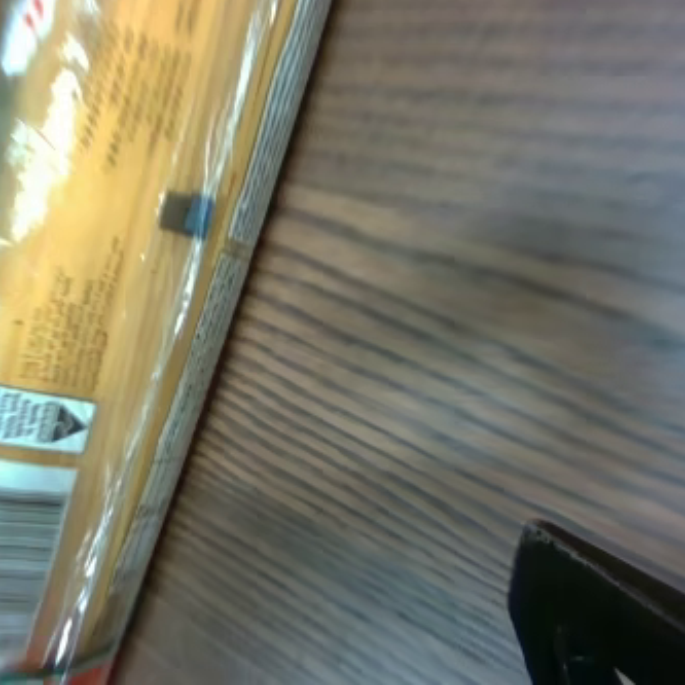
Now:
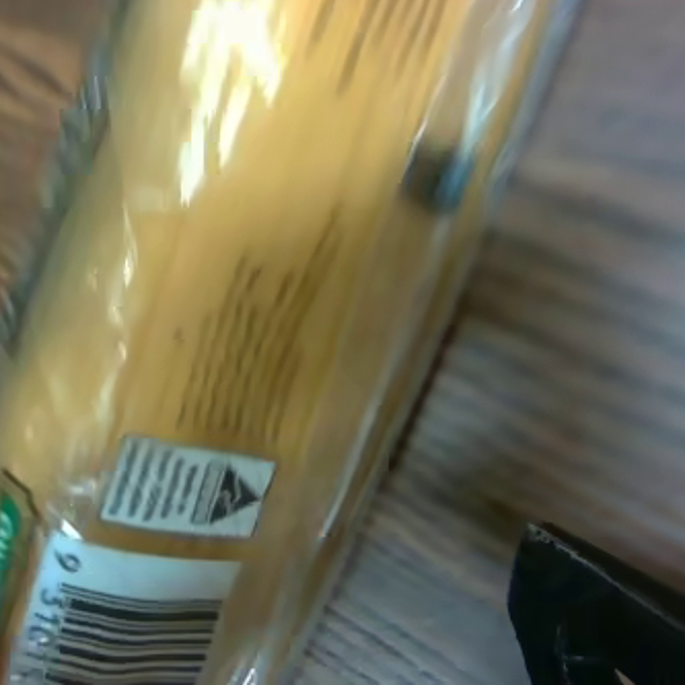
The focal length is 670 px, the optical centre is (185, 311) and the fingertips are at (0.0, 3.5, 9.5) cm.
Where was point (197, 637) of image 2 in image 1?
[49, 517]
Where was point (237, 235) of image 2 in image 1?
[51, 259]
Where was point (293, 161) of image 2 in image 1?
[80, 214]
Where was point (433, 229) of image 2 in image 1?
[191, 248]
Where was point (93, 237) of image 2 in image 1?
out of view
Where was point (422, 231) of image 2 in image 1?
[185, 249]
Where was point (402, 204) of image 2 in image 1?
[165, 234]
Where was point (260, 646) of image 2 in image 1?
[98, 526]
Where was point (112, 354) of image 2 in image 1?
out of view
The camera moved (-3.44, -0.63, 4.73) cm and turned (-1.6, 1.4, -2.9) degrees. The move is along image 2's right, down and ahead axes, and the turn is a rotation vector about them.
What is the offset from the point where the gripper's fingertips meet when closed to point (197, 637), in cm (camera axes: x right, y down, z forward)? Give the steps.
Match in image 1: (49, 517)
Lens distortion: small
With the camera's turn undone = (49, 517) rotated by (1.6, -1.4, 2.9) degrees = (23, 490)
Disparity in x = 23 - 197 = -174 px
Pixels from centre = 23 - 185 = -162 px
Depth = (focal length * move right - pixels from centre * move ahead) / disparity = (670 * (-3.44) - (-162) * 4.73) / (-174) = (-2304.8 - (-766.26)) / (-174) = -1538.54 / (-174) = 8.8 cm
Right of the camera = (x - centre x) * depth / focal length = (197 - 185) * 8.8 / 670 = 0.2 cm
Down from the camera = (y - centre y) * depth / focal length = (637 - 311) * 8.8 / 670 = 4.3 cm
From the fingertips = (right, down, depth) - fingertips = (0.2, 4.3, 8.8) - (0.0, 3.5, 9.5) = (0.2, 0.8, -0.7) cm
Between the fingers? yes
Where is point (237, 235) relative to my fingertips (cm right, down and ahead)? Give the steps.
Match in image 1: (51, 259)
Lens distortion: small
With the camera's turn undone = (51, 259) rotated by (1.6, -1.4, 2.9) degrees = (37, 233)
Disparity in x = 37 - 237 = -200 px
Pixels from centre = 37 - 185 = -148 px
Depth = (focal length * move right - pixels from centre * move ahead) / disparity = (670 * (-3.44) - (-148) * 4.73) / (-200) = (-2304.8 - (-700.04)) / (-200) = -1604.76 / (-200) = 8.0 cm
Right of the camera = (x - centre x) * depth / focal length = (237 - 185) * 8.0 / 670 = 0.6 cm
Down from the camera = (y - centre y) * depth / focal length = (235 - 311) * 8.0 / 670 = -0.9 cm
From the fingertips = (right, down, depth) - fingertips = (0.6, -0.9, 8.0) - (0.0, 3.5, 9.5) = (0.6, -4.4, -1.5) cm
Between the fingers? no
